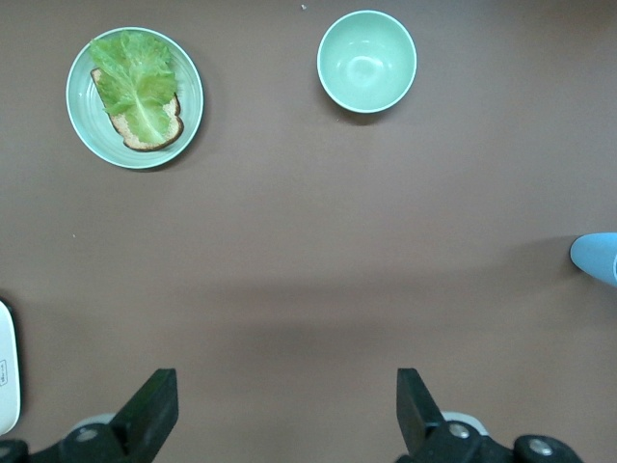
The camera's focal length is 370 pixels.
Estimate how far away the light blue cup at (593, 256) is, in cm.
54.2
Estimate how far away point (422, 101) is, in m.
0.56
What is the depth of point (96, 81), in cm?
53.5
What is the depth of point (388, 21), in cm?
51.1
